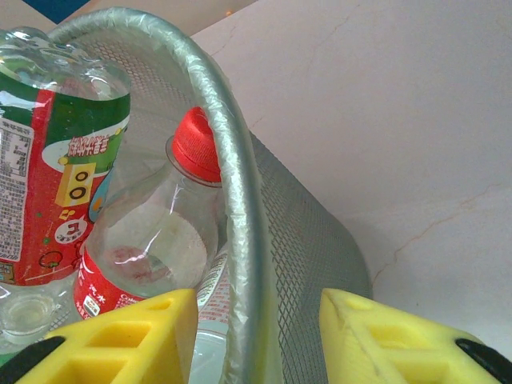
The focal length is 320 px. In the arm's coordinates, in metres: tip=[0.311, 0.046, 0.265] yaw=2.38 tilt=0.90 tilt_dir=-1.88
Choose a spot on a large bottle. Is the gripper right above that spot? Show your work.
Large bottle: at (152, 242)
Spot straight below the gripper: (382, 298)
Gap right in the image: about -0.062 m
Gap up in the image: about 0.026 m
Image right, in the arm's axes = (cos(yaw), sin(yaw)) = (cos(2.38), sin(2.38)) = (-0.724, 0.690)
Image up, in the arm's axes = (-sin(yaw), cos(yaw)) = (-0.690, -0.724)
Move = gap right * image right + gap up * image up = -0.062 * (-0.724, 0.690) + 0.026 * (-0.690, -0.724) = (0.027, -0.062) m
New position = tip + move = (0.311, 0.046) + (0.027, -0.062) = (0.338, -0.016) m
Length of the move = sqrt(0.027^2 + (-0.062)^2) = 0.068 m
Lined up (within 0.02 m)? 0.068 >= 0.02, so no
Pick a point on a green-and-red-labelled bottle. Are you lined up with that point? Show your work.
Green-and-red-labelled bottle: at (65, 98)
Spot straight below the gripper: (382, 298)
Gap right in the image: about -0.065 m
Gap up in the image: about 0.072 m
Image right, in the arm's axes = (cos(yaw), sin(yaw)) = (cos(2.38), sin(2.38)) = (-0.724, 0.690)
Image up, in the arm's axes = (-sin(yaw), cos(yaw)) = (-0.690, -0.724)
Move = gap right * image right + gap up * image up = -0.065 * (-0.724, 0.690) + 0.072 * (-0.690, -0.724) = (-0.003, -0.097) m
New position = tip + move = (0.311, 0.046) + (-0.003, -0.097) = (0.308, -0.051) m
Length of the move = sqrt((-0.003)^2 + (-0.097)^2) = 0.097 m
Lined up (within 0.02 m)? 0.097 >= 0.02, so no
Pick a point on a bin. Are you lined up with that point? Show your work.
Bin: at (152, 47)
Spot straight below the gripper: (382, 298)
Gap right in the image: about -0.039 m
Gap up in the image: about 0.097 m
Image right, in the arm's axes = (cos(yaw), sin(yaw)) = (cos(2.38), sin(2.38)) = (-0.724, 0.690)
Image up, in the arm's axes = (-sin(yaw), cos(yaw)) = (-0.690, -0.724)
Move = gap right * image right + gap up * image up = -0.039 * (-0.724, 0.690) + 0.097 * (-0.690, -0.724) = (-0.039, -0.097) m
New position = tip + move = (0.311, 0.046) + (-0.039, -0.097) = (0.272, -0.051) m
Length of the move = sqrt((-0.039)^2 + (-0.097)^2) = 0.105 m
Lined up (within 0.02 m)? 0.105 >= 0.02, so no
